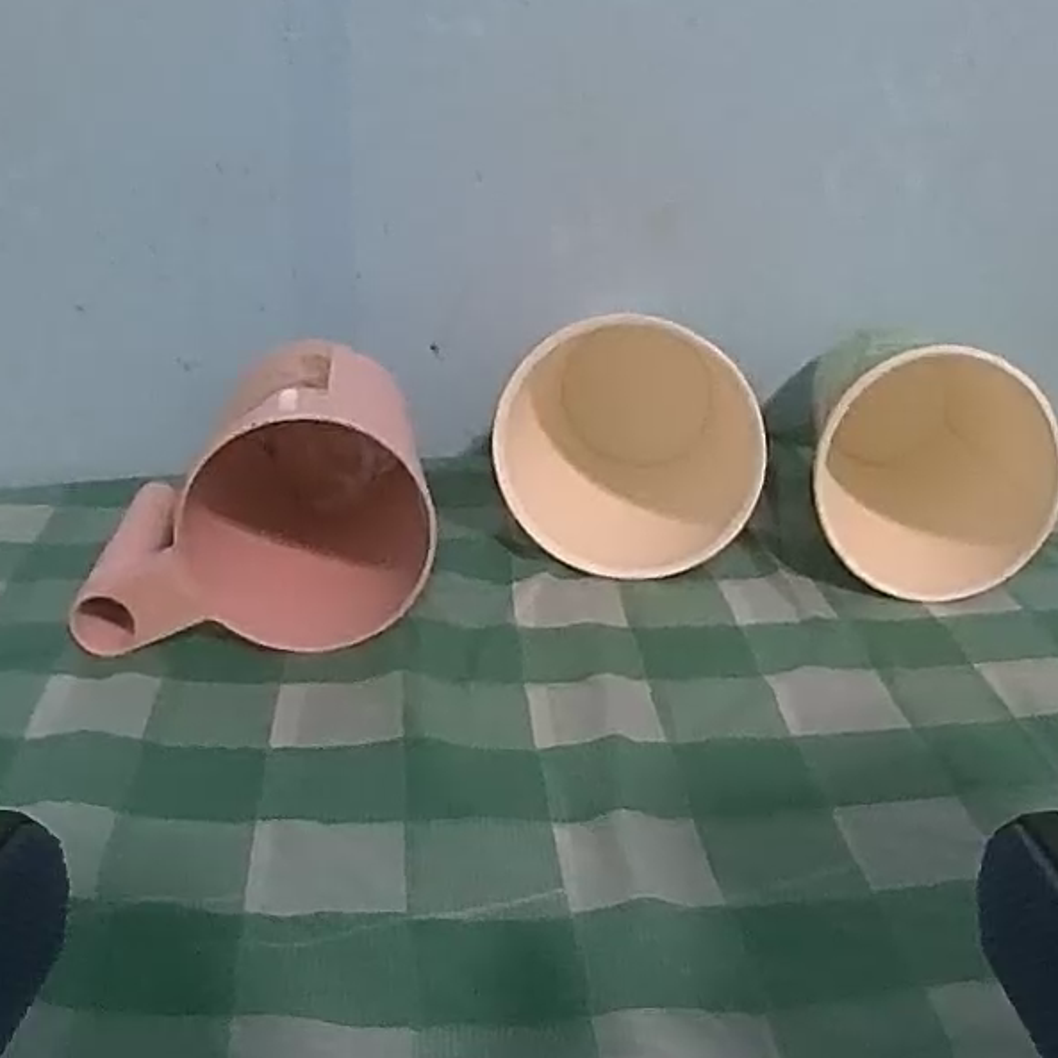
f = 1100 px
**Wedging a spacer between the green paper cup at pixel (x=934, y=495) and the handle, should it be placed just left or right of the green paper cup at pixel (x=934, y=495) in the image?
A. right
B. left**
B

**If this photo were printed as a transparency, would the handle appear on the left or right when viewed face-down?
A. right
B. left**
A

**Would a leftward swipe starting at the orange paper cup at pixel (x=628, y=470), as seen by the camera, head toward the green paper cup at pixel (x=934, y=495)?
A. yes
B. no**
B

